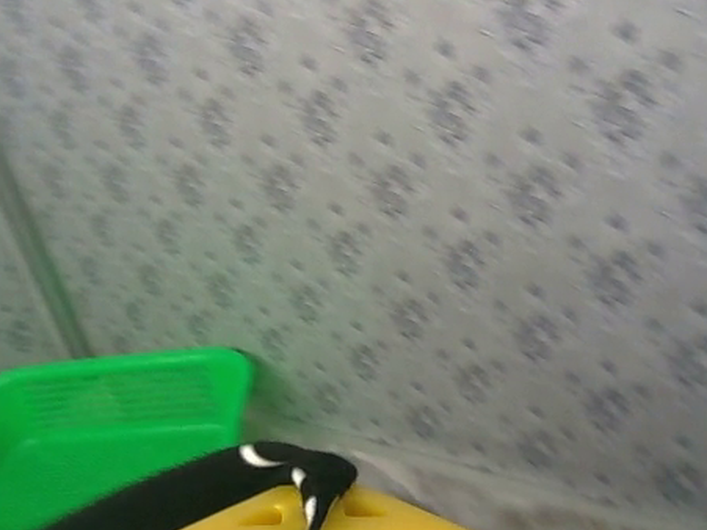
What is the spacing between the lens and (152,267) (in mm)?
730

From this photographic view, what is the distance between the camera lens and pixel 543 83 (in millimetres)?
427

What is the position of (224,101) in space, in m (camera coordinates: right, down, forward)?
(-0.118, -0.150, 0.556)

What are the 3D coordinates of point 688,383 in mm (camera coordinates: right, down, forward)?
(256, 91, 485)

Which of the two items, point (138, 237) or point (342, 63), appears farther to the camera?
point (138, 237)

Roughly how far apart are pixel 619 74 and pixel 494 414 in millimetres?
326

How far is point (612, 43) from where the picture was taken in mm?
397

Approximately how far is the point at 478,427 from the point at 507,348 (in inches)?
4.17

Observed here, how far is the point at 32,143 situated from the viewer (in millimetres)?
720

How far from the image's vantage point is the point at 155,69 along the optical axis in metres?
0.576

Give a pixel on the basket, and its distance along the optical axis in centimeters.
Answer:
(69, 446), 72.9 centimeters

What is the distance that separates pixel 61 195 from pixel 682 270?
67.5 centimetres

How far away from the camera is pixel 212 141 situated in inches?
23.12

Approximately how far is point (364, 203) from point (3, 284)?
54.8 centimetres

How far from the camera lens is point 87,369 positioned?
713 mm

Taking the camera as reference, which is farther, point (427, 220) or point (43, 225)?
point (43, 225)

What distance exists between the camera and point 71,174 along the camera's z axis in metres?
0.715

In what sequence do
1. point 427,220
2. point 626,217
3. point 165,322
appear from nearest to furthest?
point 626,217 → point 427,220 → point 165,322
